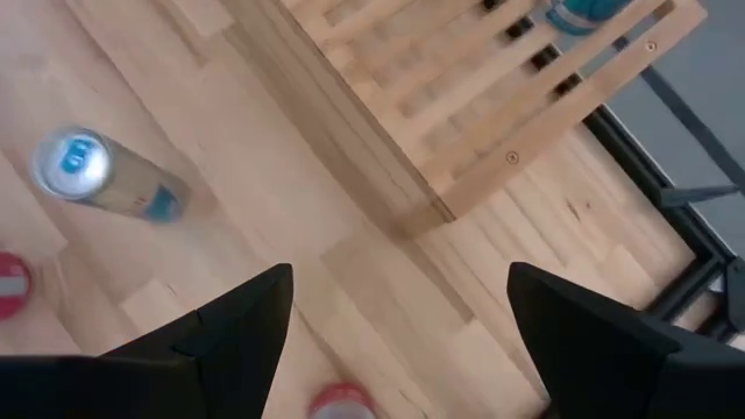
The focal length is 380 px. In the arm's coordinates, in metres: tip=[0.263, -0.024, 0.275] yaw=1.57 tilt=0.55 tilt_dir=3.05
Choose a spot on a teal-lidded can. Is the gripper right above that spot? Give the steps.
Teal-lidded can: pixel (575, 16)
Going straight down, the gripper lands at: (363, 281)
Offset right in the picture ~ 0.132 m
Offset up in the picture ~ 0.171 m
Picture right, in the arm's axes = (cos(yaw), sin(yaw)) = (cos(1.57), sin(1.57)) = (0.001, 1.000)
Picture up, in the arm's axes = (-sin(yaw), cos(yaw)) = (-1.000, 0.001)
Move = offset right * picture right + offset up * picture up = 0.132 * (0.001, 1.000) + 0.171 * (-1.000, 0.001) = (-0.171, 0.132) m
Goal = tip + move = (0.263, -0.024) + (-0.171, 0.132) = (0.092, 0.108) m
Length of the move = sqrt((-0.171)**2 + 0.132**2) = 0.216 m
Lined up (within 0.02 m)? 0.216 >= 0.02, so no
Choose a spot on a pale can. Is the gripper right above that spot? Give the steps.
Pale can: pixel (91, 172)
Going straight down, the gripper lands at: (363, 281)
Offset right in the picture ~ -0.191 m
Offset up in the picture ~ 0.070 m
Picture right, in the arm's axes = (cos(yaw), sin(yaw)) = (cos(1.57), sin(1.57)) = (0.001, 1.000)
Picture up, in the arm's axes = (-sin(yaw), cos(yaw)) = (-1.000, 0.001)
Move = offset right * picture right + offset up * picture up = -0.191 * (0.001, 1.000) + 0.070 * (-1.000, 0.001) = (-0.070, -0.191) m
Goal = tip + move = (0.263, -0.024) + (-0.070, -0.191) = (0.193, -0.215) m
Length of the move = sqrt((-0.070)**2 + (-0.191)**2) = 0.203 m
Lined up (within 0.02 m)? 0.203 >= 0.02, so no
